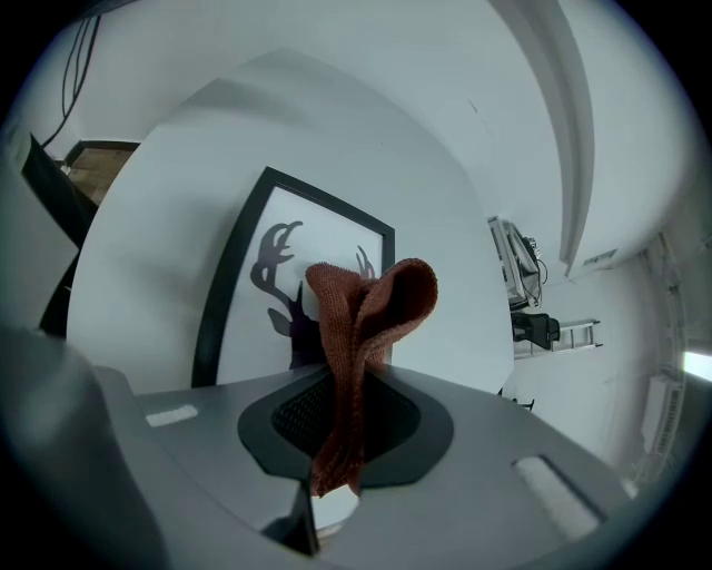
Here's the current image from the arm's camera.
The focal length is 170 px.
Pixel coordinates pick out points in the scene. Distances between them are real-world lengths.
I want to know how far pixel (475, 377) is from pixel (413, 364).
About 214 millimetres.
Nearer to camera: pixel (415, 192), or pixel (283, 244)?
Pixel (283, 244).
What's the camera's distance to pixel (413, 364)?
About 174 millimetres.
Estimate, in the real 3D scene, the distance from pixel (349, 258) to pixel (283, 244).
About 60 millimetres.
What's the distance from my viewpoint to pixel (476, 146)?
About 577 millimetres.
Farther one, pixel (349, 258) or pixel (397, 244)?
Pixel (397, 244).
